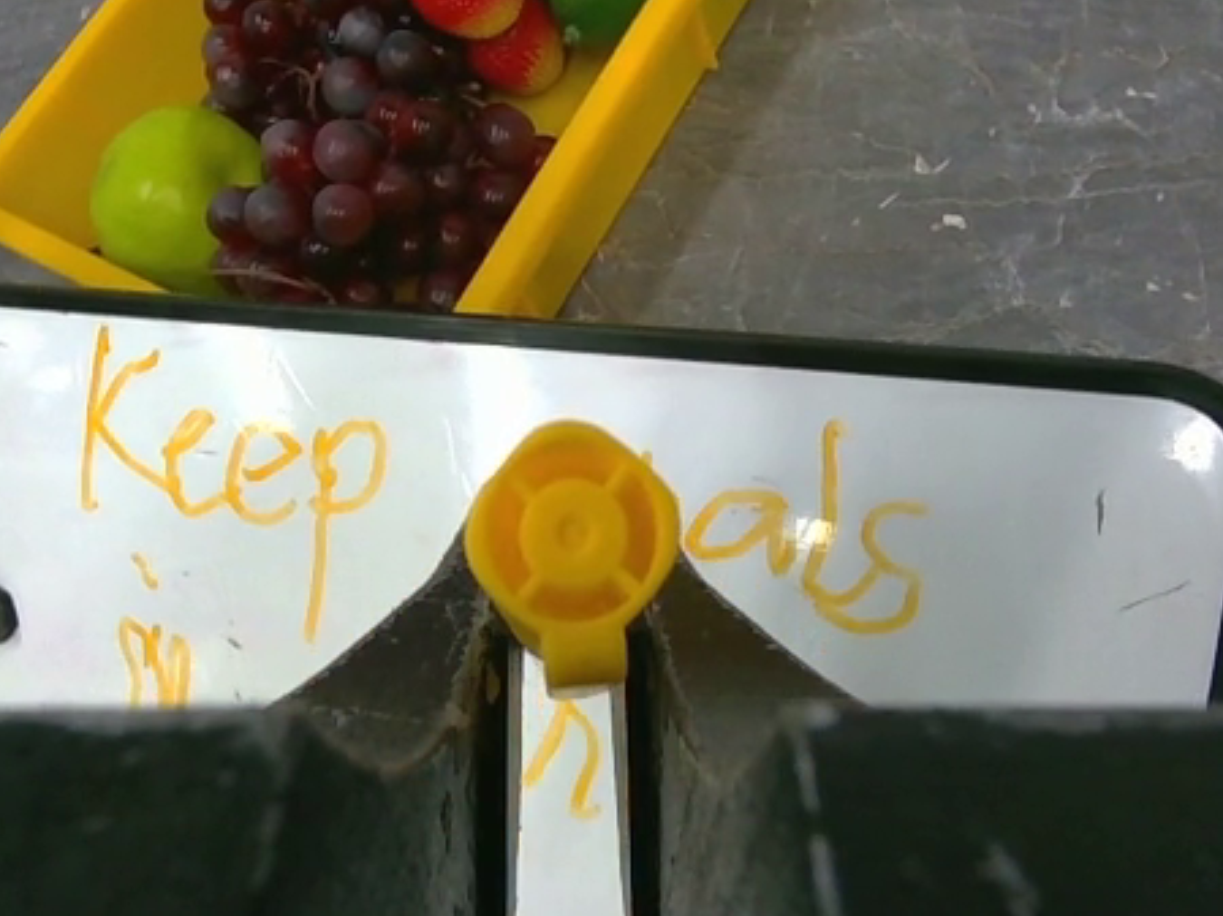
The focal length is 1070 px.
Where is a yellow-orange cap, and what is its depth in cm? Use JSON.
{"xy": [572, 525], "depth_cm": 9.0}
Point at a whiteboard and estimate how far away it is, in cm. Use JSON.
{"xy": [202, 490], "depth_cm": 24.3}
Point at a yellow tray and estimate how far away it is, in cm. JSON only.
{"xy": [131, 63], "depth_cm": 44.6}
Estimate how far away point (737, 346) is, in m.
0.197
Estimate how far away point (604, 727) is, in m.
0.221
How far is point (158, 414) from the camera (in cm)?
24.2
